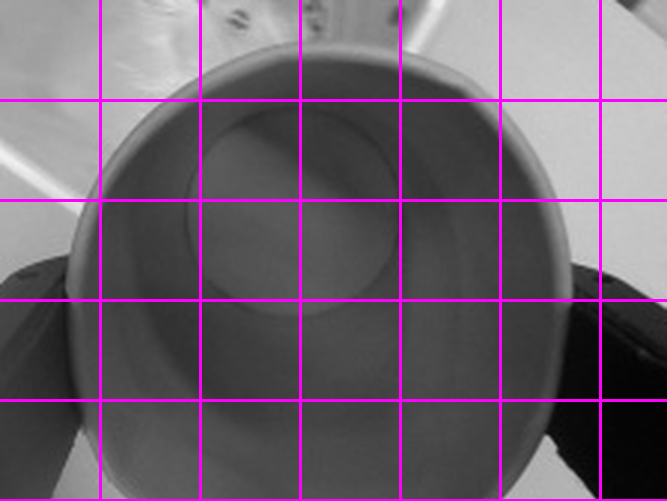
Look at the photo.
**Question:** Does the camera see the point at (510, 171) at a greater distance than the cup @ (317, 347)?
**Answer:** No.

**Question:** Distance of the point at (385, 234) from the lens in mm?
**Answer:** Roughly 175 millimetres.

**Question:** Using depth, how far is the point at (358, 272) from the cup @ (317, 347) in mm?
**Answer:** Roughly 24 millimetres.

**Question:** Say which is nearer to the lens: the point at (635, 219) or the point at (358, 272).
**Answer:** The point at (358, 272).

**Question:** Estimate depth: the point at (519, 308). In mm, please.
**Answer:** Roughly 103 millimetres.

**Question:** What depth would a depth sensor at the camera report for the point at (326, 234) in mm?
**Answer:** Roughly 174 millimetres.

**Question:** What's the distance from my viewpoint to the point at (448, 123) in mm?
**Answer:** Roughly 94 millimetres.

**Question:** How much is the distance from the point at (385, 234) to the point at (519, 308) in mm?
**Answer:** Roughly 75 millimetres.

